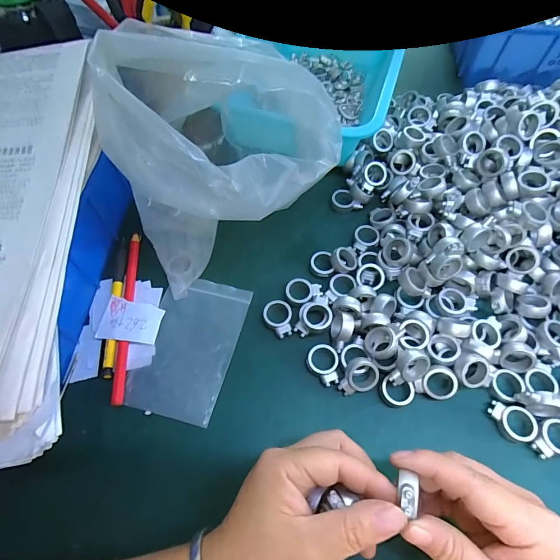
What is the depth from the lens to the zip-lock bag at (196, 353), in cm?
31.0
